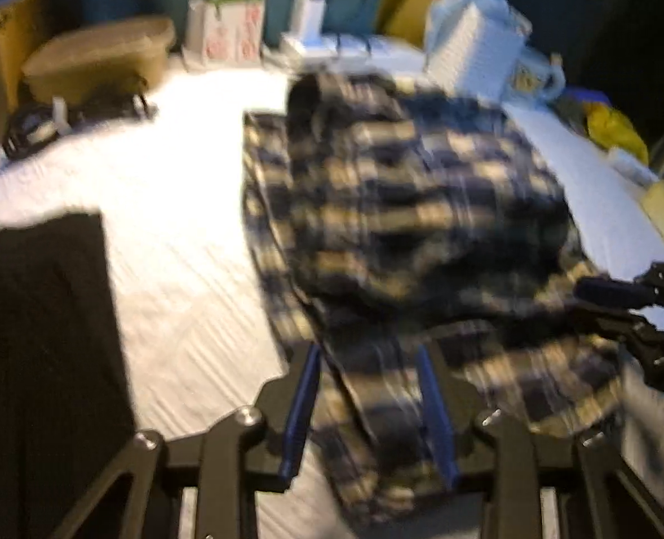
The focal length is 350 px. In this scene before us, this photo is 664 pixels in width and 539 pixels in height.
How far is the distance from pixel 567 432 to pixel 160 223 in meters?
0.275

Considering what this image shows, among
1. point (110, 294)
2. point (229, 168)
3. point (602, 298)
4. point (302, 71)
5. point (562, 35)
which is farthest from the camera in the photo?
point (562, 35)

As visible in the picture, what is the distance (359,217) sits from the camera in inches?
6.78

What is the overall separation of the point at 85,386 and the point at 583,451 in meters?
0.181

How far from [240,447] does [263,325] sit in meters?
0.107

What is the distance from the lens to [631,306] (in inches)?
6.29

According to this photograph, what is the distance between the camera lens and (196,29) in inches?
11.89

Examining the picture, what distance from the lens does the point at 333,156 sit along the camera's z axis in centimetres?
19.0

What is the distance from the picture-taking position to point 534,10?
611 mm

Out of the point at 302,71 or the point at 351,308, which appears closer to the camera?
the point at 351,308

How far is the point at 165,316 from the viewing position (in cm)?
16.6

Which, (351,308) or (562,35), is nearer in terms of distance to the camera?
(351,308)

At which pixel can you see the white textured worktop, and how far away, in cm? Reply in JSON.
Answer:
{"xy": [183, 219], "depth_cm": 20.3}

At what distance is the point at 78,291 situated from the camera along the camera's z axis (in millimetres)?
134

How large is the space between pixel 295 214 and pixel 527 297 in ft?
0.492

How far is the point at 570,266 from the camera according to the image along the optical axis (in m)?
0.209

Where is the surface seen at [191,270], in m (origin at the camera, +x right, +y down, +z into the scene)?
(-0.080, 0.000, 0.184)

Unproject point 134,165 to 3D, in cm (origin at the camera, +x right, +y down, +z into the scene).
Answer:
(-14.9, -7.7, 22.1)
